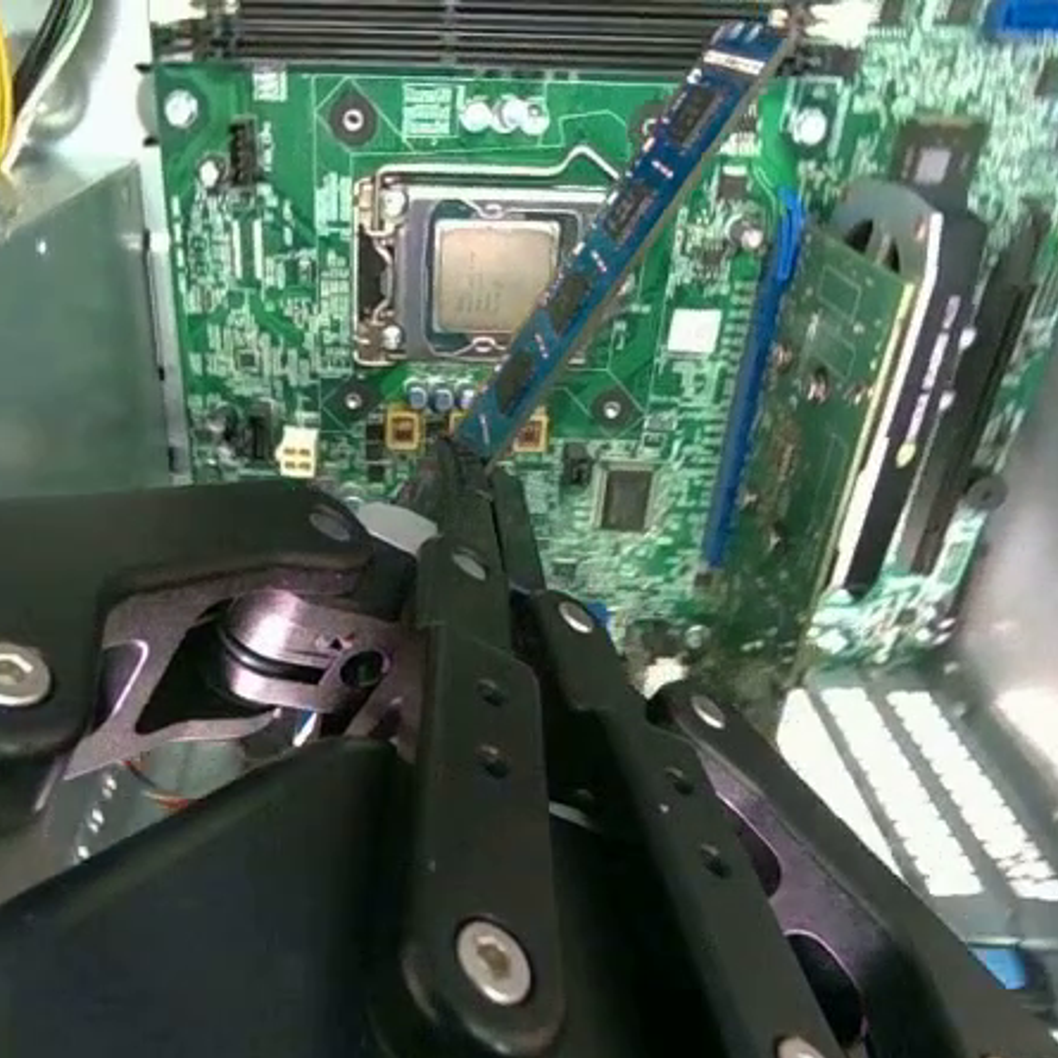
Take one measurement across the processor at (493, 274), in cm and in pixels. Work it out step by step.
Physical size ≈ 3.0 cm
Edge pixels: (490, 335), (497, 219)
Size in the image = √((497 - 490)² + (335 - 219)²) = 116 px
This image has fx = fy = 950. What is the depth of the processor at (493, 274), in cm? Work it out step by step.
Distance = focal length · physical size / size in the image = 950 · 3.0 / 116 = 24.6 cm
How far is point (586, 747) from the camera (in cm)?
10.5
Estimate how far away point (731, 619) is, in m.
0.274
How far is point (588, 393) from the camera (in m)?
0.271
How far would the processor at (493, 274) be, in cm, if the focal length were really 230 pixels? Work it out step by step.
Distance = focal length · physical size / size in the image = 230 · 3.0 / 116 = 5.9 cm
